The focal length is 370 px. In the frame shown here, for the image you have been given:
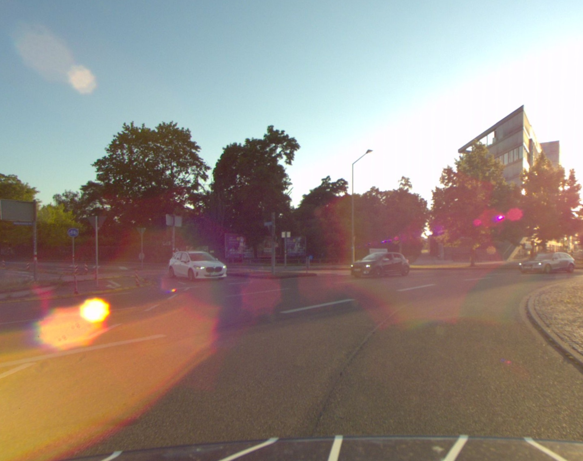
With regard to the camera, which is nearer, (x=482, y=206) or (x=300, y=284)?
(x=300, y=284)

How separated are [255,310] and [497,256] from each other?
5880cm

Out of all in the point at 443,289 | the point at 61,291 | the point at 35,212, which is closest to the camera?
the point at 443,289

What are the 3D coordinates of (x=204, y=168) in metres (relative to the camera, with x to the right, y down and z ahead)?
(-13.47, -9.81, 62.47)

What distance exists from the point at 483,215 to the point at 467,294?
25.9m

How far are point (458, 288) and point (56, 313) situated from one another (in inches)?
538

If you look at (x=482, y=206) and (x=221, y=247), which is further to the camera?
(x=221, y=247)

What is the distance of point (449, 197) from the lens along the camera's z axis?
118 feet

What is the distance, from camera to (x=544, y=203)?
36161 mm

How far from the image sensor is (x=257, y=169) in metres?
40.9

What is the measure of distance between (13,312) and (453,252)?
6084 cm

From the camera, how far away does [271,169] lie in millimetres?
41973

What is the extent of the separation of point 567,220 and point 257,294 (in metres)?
36.6

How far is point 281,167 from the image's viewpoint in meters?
41.5

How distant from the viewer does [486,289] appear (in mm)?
13532

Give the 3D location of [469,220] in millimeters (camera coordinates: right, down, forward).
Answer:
(18066, -1050, 35265)

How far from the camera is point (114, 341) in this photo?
7410 mm

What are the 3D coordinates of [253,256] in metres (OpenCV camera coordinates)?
(-4.07, 3.12, 43.75)

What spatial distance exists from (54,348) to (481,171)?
37324 millimetres

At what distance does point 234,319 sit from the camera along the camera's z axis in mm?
9178

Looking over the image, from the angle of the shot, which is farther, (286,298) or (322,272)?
(322,272)

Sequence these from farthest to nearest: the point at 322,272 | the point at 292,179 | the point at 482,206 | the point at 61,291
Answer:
the point at 292,179 → the point at 482,206 → the point at 322,272 → the point at 61,291

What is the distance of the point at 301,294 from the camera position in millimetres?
13648
